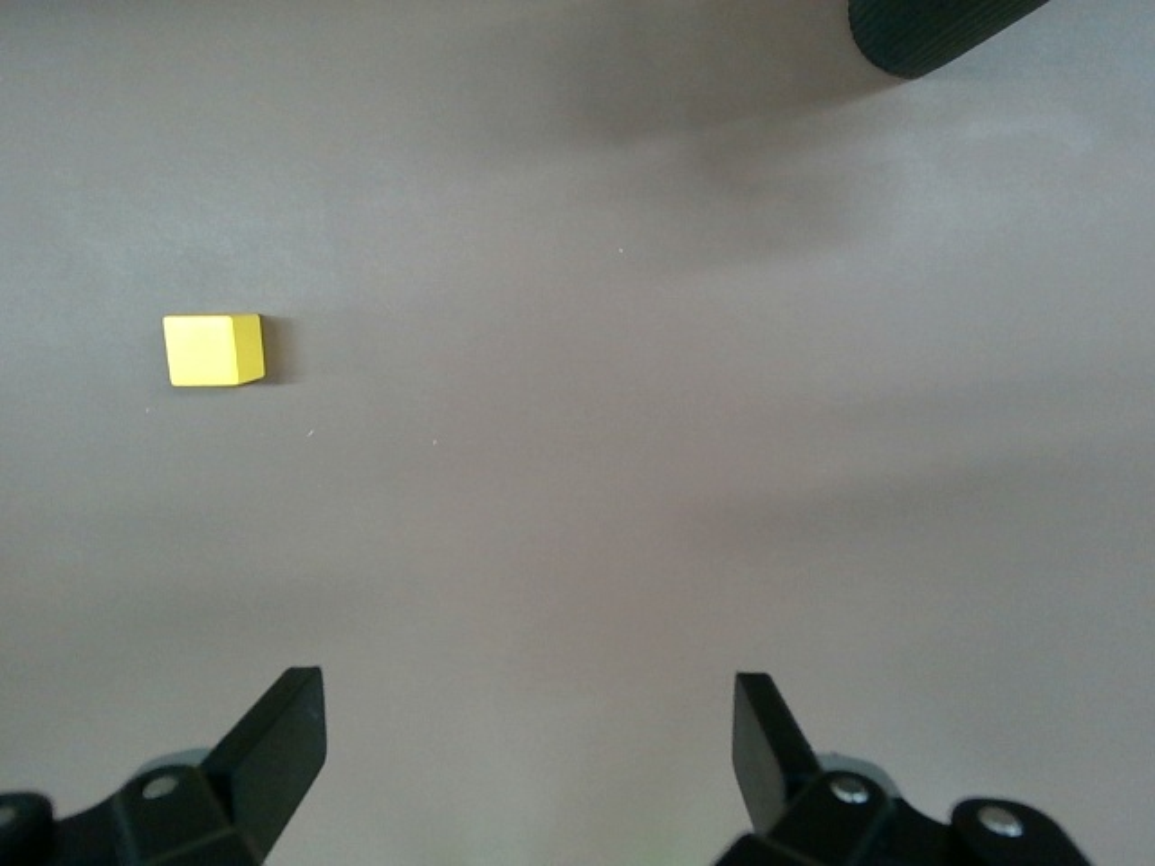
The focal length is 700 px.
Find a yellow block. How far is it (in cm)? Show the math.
Position in the image: (213, 350)
Endpoints: (213, 314), (213, 385)
Size in pixels = 385 - 314 = 71 px
Physical size ~ 5.0 cm
Depth = focal length * physical size / size in pixels = 700 * 5.0 / 71 = 49.3 cm
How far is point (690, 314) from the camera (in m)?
0.546
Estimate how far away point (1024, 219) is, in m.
0.535
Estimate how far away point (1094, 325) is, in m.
0.552
